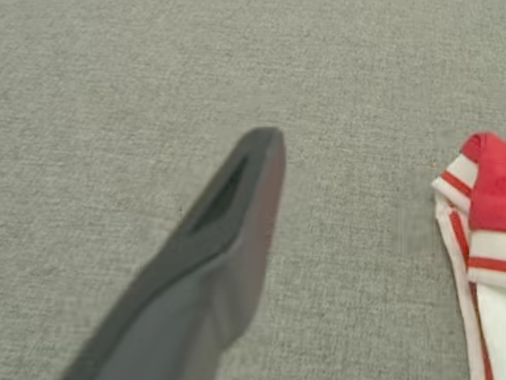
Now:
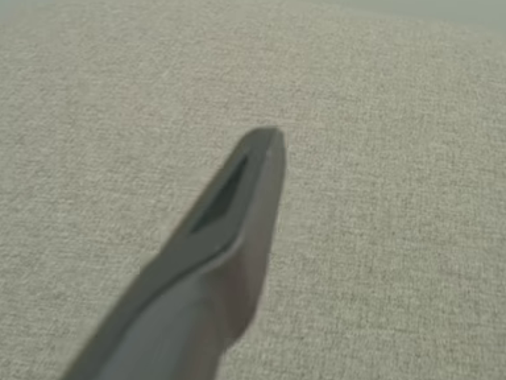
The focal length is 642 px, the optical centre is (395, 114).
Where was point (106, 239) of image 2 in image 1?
[101, 205]
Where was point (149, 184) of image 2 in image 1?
[147, 142]
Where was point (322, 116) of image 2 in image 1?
[334, 64]
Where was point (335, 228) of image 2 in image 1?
[354, 189]
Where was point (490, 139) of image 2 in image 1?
out of view
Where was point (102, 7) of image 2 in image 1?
out of view
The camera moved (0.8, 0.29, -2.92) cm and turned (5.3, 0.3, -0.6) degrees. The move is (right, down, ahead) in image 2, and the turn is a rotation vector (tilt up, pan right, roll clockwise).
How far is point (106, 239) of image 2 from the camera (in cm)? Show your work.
Match in image 1: (101, 205)
Lens distortion: small
Without the rotation = (101, 205) rotated by (-5.3, -0.3, 0.6) degrees = (90, 264)
Disparity in y = 264 - 239 = 25 px
Pixels from centre = 264 - 114 = 150 px
Depth = (focal length × move down - pixels from centre × move ahead) / disparity = (642 × 0.29 - 150 × (-2.92)) / 25 = (186.18 - (-438)) / 25 = 624.18 / 25 = 25.0 cm
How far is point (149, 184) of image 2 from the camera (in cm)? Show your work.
Match in image 1: (147, 142)
Lens distortion: small
Without the rotation = (147, 142) rotated by (-5.3, -0.3, 0.6) degrees = (140, 199)
Disparity in y = 199 - 184 = 15 px
Pixels from centre = 199 - 114 = 85 px
Depth = (focal length × move down - pixels from centre × move ahead) / disparity = (642 × 0.29 - 85 × (-2.92)) / 15 = (186.18 - (-248.2)) / 15 = 434.38 / 15 = 29.0 cm
